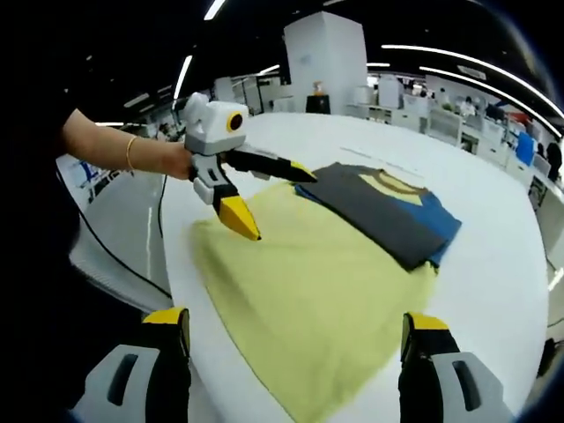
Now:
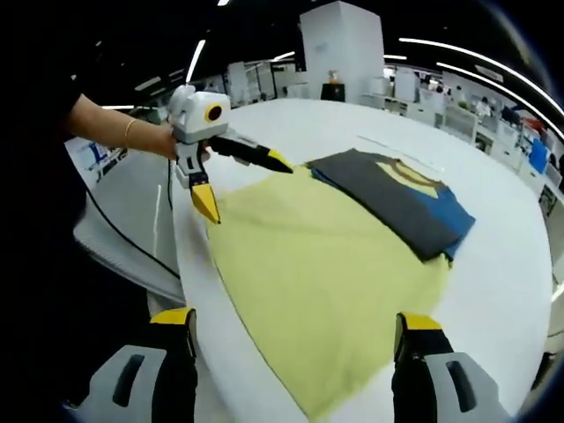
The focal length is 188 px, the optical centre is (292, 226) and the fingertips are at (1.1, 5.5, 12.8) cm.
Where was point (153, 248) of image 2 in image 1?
[147, 269]
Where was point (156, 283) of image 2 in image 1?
[150, 304]
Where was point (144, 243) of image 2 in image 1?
[136, 265]
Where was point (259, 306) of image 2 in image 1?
[247, 322]
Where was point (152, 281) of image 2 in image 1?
[146, 303]
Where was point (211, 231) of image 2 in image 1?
[201, 252]
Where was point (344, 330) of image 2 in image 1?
[331, 342]
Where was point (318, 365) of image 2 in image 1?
[307, 377]
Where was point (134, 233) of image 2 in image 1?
[126, 255]
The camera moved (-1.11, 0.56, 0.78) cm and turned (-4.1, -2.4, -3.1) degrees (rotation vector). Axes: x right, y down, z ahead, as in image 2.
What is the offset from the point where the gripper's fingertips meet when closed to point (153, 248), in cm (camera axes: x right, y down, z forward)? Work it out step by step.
Same point in image 1: (147, 269)
Lens distortion: too large to triangulate
Estimated depth ≈ 23.1 cm
Right of the camera ≈ -21.4 cm
Down from the camera ≈ 3.5 cm
From the fingertips = (right, down, depth) − fingertips = (-21.4, 3.5, 23.1) − (1.1, 5.5, 12.8) = (-22.5, -2.0, 10.3) cm
Between the fingers? no
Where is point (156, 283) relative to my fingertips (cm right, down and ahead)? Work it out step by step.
Same point in image 1: (150, 304)
Lens distortion: too large to triangulate
Estimated depth ≈ 18.5 cm
Right of the camera ≈ -17.3 cm
Down from the camera ≈ 7.3 cm
From the fingertips = (right, down, depth) − fingertips = (-17.3, 7.3, 18.5) − (1.1, 5.5, 12.8) = (-18.4, 1.8, 5.7) cm
Between the fingers? no
